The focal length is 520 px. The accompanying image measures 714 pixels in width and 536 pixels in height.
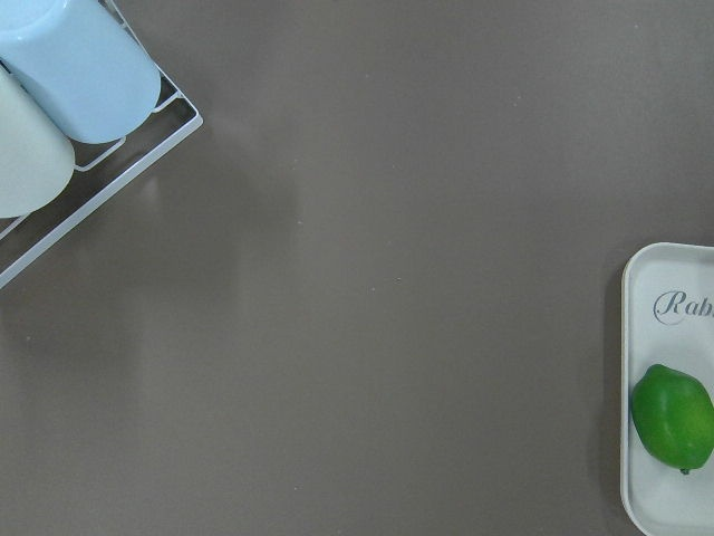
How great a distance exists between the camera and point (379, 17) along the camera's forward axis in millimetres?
444

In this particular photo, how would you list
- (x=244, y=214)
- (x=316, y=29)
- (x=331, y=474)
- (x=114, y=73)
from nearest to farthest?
(x=114, y=73) → (x=331, y=474) → (x=244, y=214) → (x=316, y=29)

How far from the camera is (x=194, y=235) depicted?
16.11 inches

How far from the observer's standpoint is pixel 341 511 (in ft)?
1.236

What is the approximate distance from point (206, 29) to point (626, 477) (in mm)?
482

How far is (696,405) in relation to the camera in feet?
1.143

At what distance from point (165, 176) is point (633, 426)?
1.335 ft

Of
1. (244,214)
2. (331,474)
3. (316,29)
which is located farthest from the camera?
(316,29)

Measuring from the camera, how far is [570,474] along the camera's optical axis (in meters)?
0.384

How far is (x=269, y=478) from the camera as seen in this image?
0.380 m

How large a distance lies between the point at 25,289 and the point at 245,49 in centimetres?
26.1

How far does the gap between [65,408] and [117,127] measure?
0.211 m

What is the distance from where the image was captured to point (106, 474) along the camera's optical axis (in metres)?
0.378

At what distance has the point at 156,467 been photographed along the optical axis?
0.379 metres

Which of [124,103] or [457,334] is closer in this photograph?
[124,103]

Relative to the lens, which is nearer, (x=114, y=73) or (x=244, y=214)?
(x=114, y=73)

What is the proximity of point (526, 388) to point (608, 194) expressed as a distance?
0.171m

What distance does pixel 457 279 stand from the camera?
0.407 metres

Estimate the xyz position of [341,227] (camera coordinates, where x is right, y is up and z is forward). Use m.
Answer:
(-0.012, 0.035, 0.412)

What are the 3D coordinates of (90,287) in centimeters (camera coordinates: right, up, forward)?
(-20.6, -1.3, 40.1)

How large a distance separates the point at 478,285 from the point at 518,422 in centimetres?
10.7

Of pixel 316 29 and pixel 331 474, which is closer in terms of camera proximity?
pixel 331 474

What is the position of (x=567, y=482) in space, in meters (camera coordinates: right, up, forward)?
(0.155, -0.157, 0.383)
